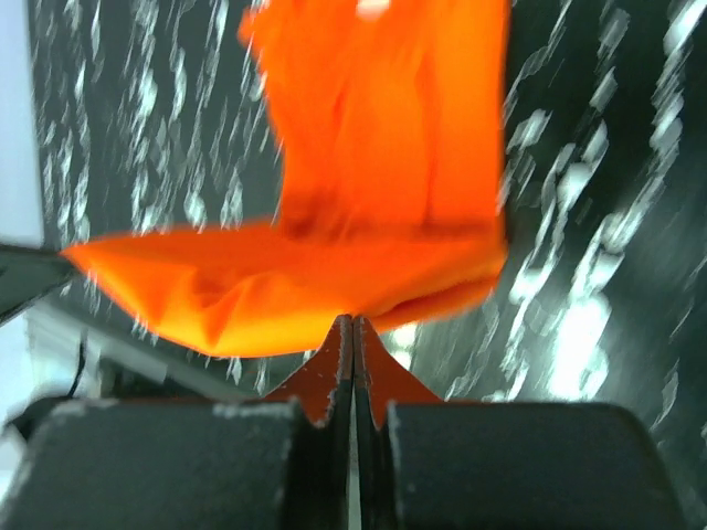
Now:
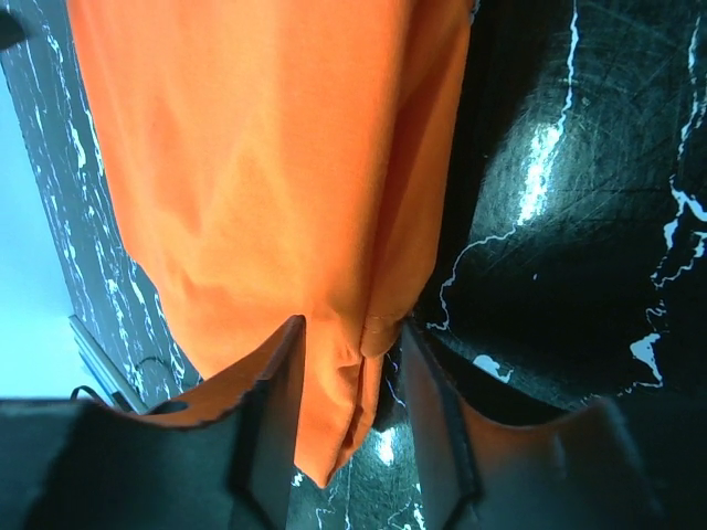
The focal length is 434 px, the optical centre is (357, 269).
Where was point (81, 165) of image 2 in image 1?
[142, 114]
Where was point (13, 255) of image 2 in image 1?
out of view
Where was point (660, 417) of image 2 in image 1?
on the gripper
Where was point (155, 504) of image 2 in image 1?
on the gripper
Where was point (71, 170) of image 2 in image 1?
[119, 123]
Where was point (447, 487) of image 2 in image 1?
on the gripper
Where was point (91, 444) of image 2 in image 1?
on the gripper
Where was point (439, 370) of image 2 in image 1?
on the gripper
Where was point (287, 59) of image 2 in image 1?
out of view
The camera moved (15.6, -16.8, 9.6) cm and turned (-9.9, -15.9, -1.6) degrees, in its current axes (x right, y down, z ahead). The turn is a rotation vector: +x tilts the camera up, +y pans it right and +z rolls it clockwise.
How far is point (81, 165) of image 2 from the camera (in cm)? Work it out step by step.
Same point in image 1: (142, 114)
Lens distortion: small
Without the rotation = (142, 114) rotated by (9.9, 15.9, 1.6) degrees = (272, 38)
Shift in x = 272 - 81 = 191 px
Pixels from centre = 272 - 357 = -85 px
Depth = (focal length · move right - pixels from centre · move ahead) / shift = (434 · 15.6 - (-85) · 9.6) / 191 = (6770.4 - (-816)) / 191 = 7586.4 / 191 = 39.7 cm
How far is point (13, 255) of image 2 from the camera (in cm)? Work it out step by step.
Same point in image 1: out of view, so can't triangulate
Depth ≈ 62.3 cm
